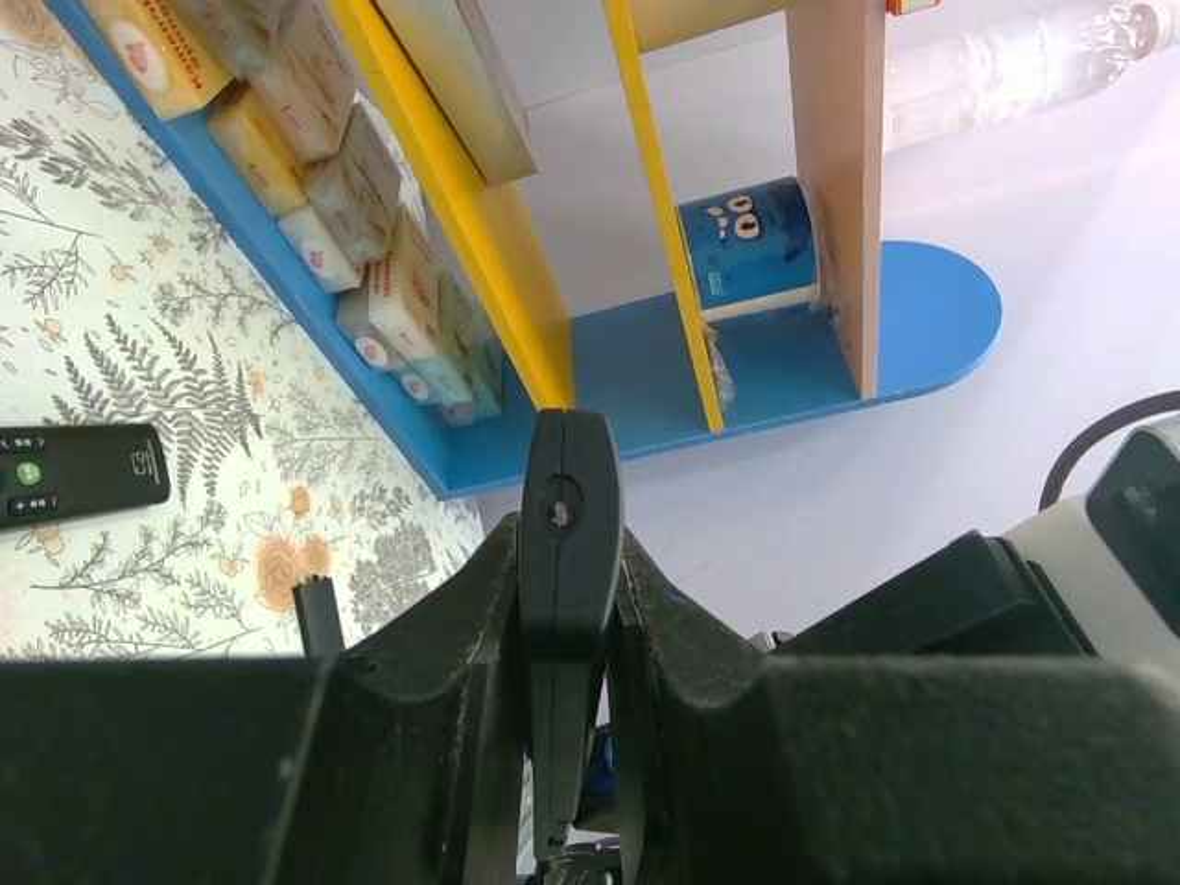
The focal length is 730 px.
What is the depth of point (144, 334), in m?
0.37
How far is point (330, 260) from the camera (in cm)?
51.5
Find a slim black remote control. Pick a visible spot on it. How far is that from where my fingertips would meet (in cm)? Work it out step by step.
Where the fingertips would meet: at (568, 536), depth ≈ 14.9 cm
Slim black remote control: at (59, 471), depth ≈ 28.9 cm
Ahead = object depth - fingertip depth = 28.9 - 14.9 = 14.0 cm
Right of the fingertips ≈ -20.7 cm
Down from the fingertips ≈ -0.9 cm
Straight-line distance = sqrt(ahead^2 + right^2 + down^2) = sqrt(14.0^2 + (-20.7)^2 + (-0.9)^2) = 25.0 cm
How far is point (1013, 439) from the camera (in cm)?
73.2
